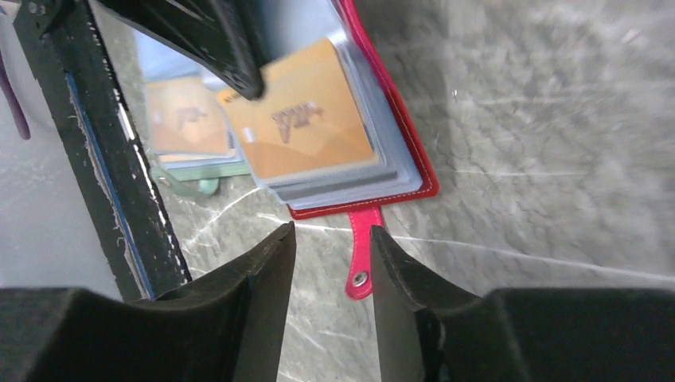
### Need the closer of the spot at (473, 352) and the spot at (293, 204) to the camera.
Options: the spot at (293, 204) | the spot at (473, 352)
the spot at (473, 352)

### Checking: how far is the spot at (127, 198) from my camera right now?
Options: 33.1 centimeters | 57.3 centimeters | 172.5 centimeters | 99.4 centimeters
33.1 centimeters

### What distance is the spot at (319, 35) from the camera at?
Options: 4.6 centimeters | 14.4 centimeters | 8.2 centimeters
14.4 centimeters

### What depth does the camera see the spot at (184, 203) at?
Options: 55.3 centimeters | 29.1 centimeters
29.1 centimeters

